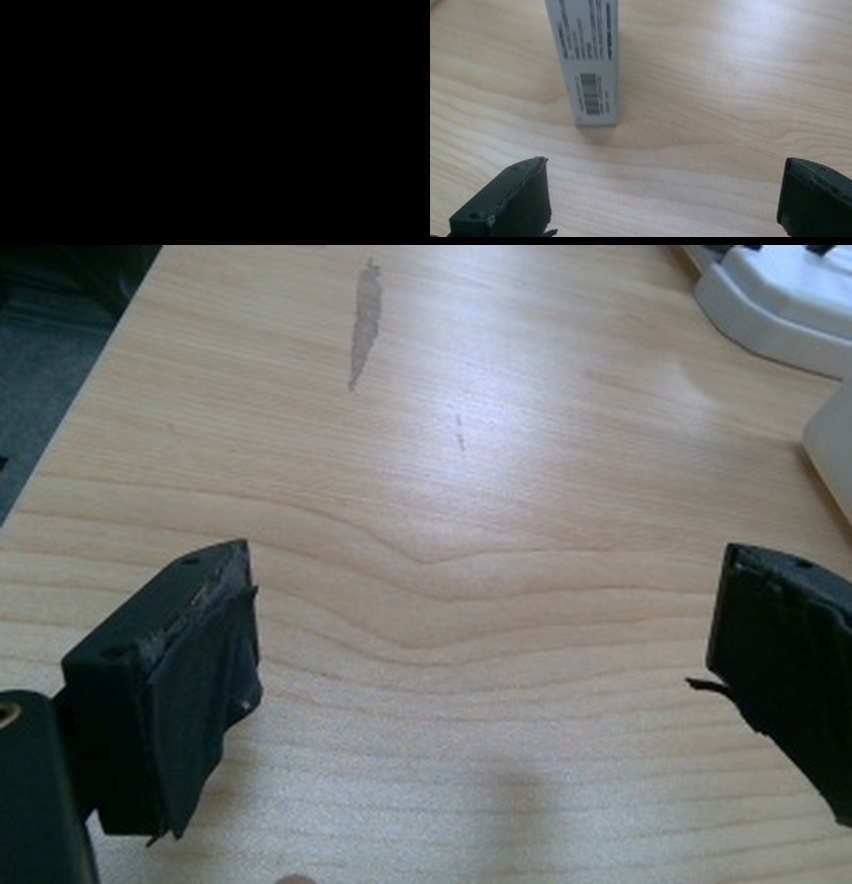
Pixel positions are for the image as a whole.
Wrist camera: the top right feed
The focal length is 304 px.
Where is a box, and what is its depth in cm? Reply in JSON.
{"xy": [585, 60], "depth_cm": 14.8}
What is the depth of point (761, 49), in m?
0.234
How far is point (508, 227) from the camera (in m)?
0.070
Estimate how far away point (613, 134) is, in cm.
19.6
